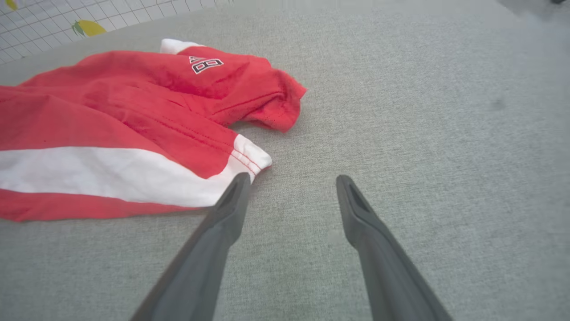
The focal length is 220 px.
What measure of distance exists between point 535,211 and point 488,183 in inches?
1.13

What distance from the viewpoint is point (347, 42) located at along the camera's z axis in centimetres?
23.4

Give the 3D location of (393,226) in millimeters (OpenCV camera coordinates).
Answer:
(67, 42, 136)

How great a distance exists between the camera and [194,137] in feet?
0.534

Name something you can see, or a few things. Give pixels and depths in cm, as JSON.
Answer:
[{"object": "lettering", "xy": [204, 64], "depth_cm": 18.4}]

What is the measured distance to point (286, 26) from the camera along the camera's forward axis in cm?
26.6

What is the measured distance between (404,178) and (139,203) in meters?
0.187

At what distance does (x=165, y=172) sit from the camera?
0.147 m

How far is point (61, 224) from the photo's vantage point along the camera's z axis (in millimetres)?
169

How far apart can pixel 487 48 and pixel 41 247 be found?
0.429 meters

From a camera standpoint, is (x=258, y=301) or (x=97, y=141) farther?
(x=97, y=141)

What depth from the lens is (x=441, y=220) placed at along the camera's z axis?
0.440 feet

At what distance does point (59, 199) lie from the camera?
17.0 centimetres

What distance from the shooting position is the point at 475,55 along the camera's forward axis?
0.205m

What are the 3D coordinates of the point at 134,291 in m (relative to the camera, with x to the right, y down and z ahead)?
(-0.100, 0.088, 0.143)

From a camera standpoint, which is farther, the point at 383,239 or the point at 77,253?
the point at 77,253

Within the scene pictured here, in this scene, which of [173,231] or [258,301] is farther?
[173,231]

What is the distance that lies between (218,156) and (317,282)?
0.105 m
